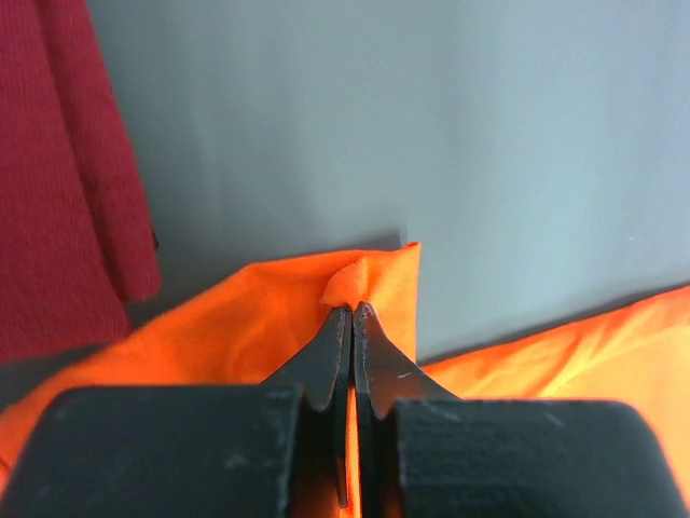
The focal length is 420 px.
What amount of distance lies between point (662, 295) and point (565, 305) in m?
0.076

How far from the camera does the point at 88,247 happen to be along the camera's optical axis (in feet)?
0.265

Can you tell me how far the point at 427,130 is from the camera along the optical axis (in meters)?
0.155

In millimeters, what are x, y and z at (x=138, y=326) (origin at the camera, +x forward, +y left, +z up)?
(134, 68, -21)

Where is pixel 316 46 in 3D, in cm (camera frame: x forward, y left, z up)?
(13.1, 1.1, 6.7)

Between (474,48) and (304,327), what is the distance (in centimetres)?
11.8

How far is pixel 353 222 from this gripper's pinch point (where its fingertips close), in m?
0.033

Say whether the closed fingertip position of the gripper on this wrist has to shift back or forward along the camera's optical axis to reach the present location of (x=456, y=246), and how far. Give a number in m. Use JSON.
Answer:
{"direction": "forward", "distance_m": 0.026}

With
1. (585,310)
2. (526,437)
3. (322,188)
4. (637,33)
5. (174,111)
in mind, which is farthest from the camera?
(585,310)

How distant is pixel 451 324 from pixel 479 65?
0.105 meters

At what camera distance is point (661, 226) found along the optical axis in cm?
22.7

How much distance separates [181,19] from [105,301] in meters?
0.081

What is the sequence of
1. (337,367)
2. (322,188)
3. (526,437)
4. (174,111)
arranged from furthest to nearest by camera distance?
1. (322,188)
2. (174,111)
3. (337,367)
4. (526,437)

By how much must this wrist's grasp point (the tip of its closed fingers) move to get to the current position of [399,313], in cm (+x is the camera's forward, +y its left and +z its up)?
(1.1, -1.8, -0.1)

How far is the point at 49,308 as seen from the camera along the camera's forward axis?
0.264 ft

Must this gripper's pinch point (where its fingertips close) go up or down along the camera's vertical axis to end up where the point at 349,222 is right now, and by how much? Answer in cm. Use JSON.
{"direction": "up", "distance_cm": 3.2}

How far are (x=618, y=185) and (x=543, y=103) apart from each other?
66 millimetres

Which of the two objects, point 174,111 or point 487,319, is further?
point 487,319

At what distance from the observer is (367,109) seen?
144 millimetres

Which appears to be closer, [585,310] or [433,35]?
[433,35]

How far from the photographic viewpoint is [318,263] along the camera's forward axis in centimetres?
14.4

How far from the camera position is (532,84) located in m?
0.167

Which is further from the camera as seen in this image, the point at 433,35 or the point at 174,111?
the point at 433,35

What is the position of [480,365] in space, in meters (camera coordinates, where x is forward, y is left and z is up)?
(0.194, -0.060, -0.049)

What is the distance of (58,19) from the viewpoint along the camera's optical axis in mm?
74

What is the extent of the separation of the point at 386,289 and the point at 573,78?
12.0 cm

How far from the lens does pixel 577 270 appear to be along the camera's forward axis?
20.9 centimetres
